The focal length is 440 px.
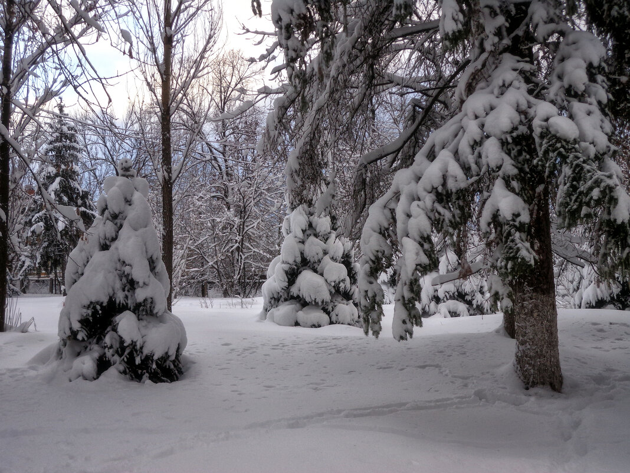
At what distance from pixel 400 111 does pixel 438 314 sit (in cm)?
598

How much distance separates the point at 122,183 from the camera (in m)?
5.35

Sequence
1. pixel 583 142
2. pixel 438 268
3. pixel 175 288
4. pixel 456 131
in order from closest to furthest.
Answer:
pixel 583 142
pixel 456 131
pixel 438 268
pixel 175 288

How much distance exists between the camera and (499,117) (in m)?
3.70

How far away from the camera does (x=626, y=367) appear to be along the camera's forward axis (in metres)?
5.27

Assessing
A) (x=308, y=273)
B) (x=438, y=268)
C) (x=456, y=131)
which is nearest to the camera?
(x=456, y=131)

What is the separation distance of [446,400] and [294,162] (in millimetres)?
3139

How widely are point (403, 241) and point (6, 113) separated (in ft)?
23.7

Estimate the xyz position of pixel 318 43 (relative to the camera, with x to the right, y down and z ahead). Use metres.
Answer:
(0.05, -2.55, 5.82)

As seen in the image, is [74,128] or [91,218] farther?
[91,218]

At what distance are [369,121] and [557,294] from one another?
451 inches

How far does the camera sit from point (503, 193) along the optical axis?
12.0 feet

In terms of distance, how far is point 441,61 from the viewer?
5.80 metres

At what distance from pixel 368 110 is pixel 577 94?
336cm

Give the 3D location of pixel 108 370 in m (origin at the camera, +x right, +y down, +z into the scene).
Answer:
(-2.21, 1.43, 4.70)

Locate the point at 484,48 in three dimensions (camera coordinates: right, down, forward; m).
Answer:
(1.60, -1.79, 4.17)

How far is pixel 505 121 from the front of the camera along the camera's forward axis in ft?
12.0

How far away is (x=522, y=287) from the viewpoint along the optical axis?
443 centimetres

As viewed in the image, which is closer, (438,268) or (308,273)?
(308,273)

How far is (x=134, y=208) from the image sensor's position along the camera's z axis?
5250mm

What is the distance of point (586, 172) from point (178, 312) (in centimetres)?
970

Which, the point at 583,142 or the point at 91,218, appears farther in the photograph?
the point at 91,218

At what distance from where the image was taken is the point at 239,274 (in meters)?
18.5
